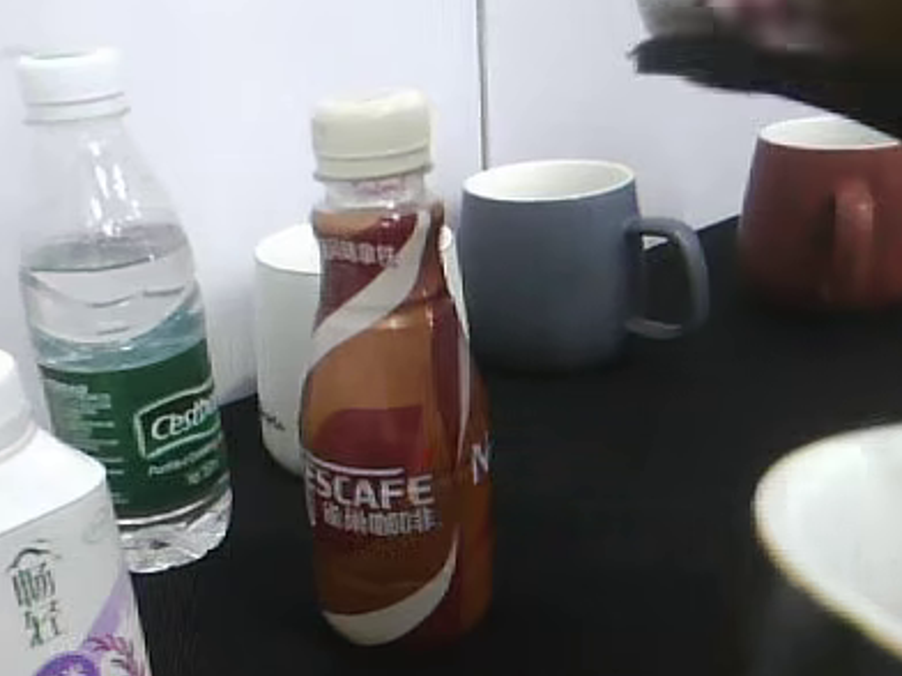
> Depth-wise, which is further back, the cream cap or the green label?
the green label
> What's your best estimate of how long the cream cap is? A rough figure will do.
about 3 cm
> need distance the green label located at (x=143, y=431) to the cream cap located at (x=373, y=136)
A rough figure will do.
about 13 cm
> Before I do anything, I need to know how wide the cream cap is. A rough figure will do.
about 2 cm
